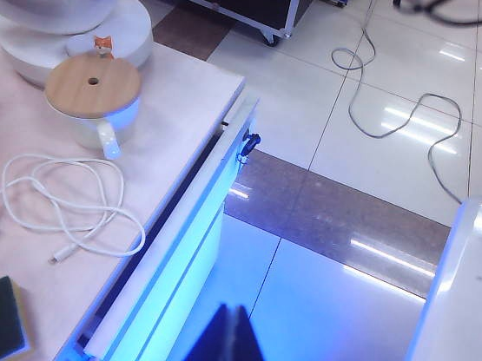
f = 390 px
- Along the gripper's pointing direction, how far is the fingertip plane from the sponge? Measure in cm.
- Around 14.8 cm forward.
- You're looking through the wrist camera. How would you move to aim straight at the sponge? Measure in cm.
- Roughly 21.7 cm left and 22.5 cm down.
